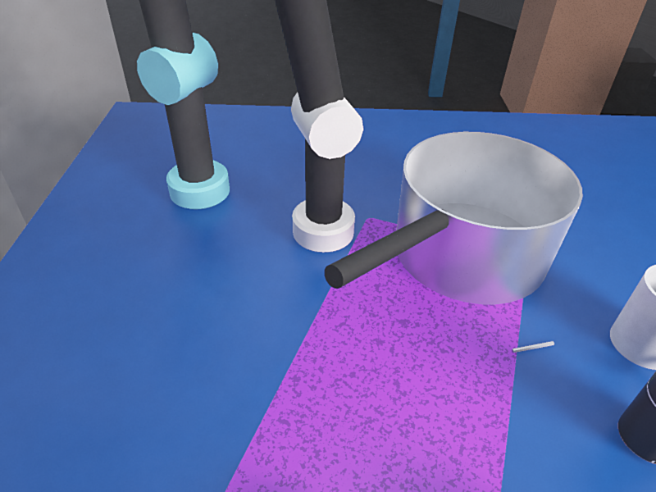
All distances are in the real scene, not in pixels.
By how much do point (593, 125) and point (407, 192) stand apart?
1.821 ft

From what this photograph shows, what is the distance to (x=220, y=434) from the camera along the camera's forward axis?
1.508 feet

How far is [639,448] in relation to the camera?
1.460ft

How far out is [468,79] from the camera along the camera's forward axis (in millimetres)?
2626

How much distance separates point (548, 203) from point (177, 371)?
48.3 centimetres

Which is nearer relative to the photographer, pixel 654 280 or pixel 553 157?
pixel 654 280

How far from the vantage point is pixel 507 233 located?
0.511 m

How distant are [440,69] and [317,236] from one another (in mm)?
1998

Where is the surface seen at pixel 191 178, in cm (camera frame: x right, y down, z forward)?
(-18.6, -9.2, 69.1)

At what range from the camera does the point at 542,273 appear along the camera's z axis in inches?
22.95

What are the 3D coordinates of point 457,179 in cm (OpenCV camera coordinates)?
(17.9, -9.1, 70.1)

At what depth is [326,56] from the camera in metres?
0.494

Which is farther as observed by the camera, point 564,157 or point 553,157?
point 564,157

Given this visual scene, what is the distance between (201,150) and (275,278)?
0.670 feet

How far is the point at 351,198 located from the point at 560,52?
1721mm

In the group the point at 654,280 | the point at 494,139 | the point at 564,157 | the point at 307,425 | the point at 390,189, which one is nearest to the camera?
the point at 307,425

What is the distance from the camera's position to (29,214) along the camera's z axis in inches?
50.01

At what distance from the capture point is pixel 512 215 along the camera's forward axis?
0.701 m

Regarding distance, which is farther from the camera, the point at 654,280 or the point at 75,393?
the point at 654,280

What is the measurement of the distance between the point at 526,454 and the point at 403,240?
8.68 inches

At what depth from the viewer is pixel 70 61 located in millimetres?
1449

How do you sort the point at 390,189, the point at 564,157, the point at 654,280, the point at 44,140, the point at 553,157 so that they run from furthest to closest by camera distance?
the point at 44,140 → the point at 564,157 → the point at 390,189 → the point at 553,157 → the point at 654,280

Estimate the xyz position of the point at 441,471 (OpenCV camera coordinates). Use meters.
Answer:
(0.098, 0.196, 0.438)
